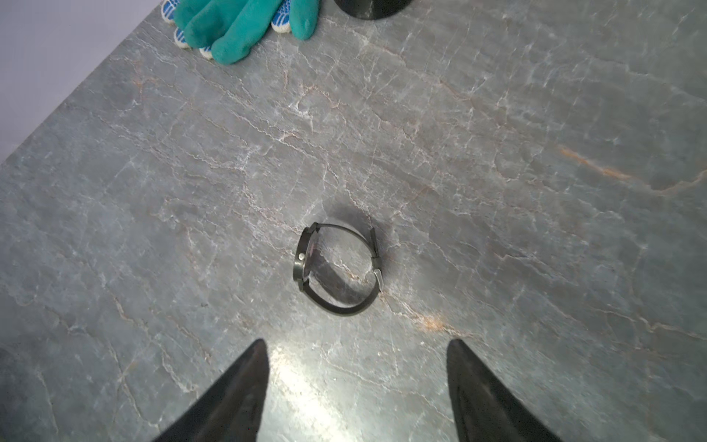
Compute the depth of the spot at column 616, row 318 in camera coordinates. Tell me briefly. In camera coordinates, the spot at column 616, row 318 has a depth of 0.175 m.
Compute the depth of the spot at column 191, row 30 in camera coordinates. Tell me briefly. In camera coordinates, the spot at column 191, row 30 has a depth of 0.228 m.
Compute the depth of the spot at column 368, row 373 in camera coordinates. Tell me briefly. In camera coordinates, the spot at column 368, row 373 has a depth of 0.188 m.
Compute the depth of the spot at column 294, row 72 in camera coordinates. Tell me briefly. In camera coordinates, the spot at column 294, row 72 has a depth of 0.235 m.
